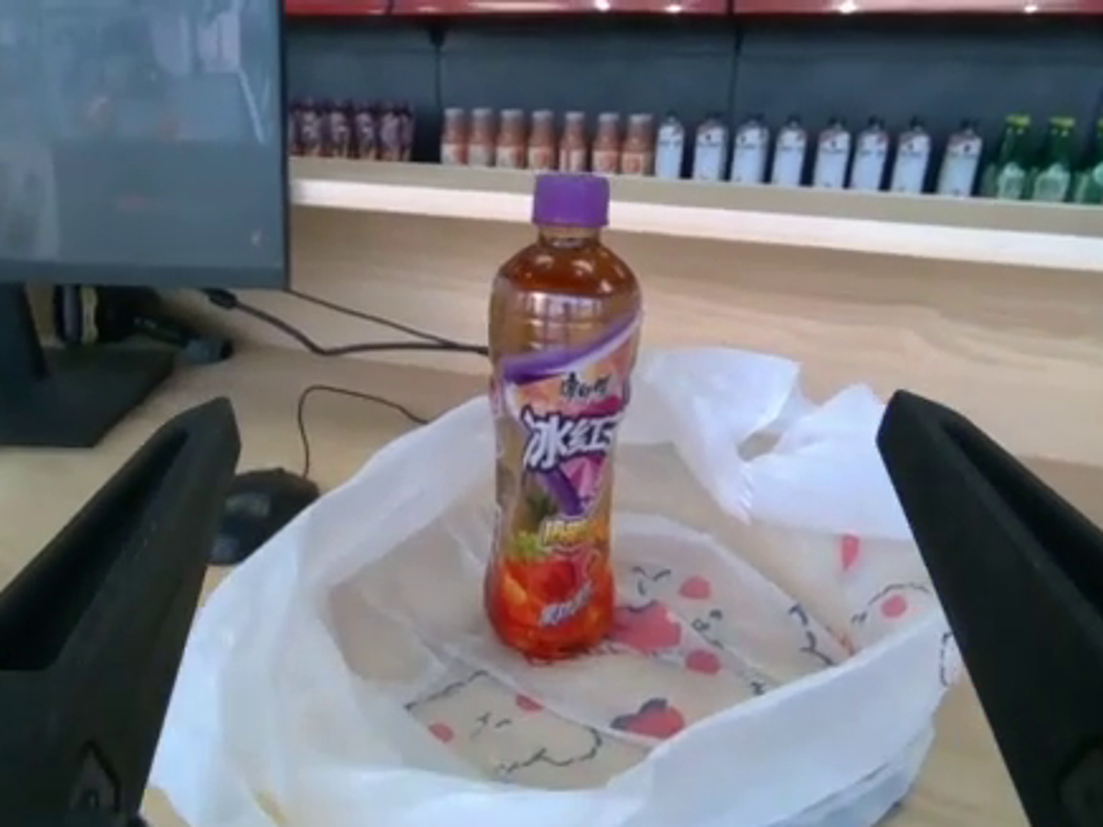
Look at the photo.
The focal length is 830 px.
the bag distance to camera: 31.6 cm
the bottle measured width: 5.3 cm
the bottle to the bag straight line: 14.1 cm
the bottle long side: 21.3 cm
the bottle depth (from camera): 32.2 cm
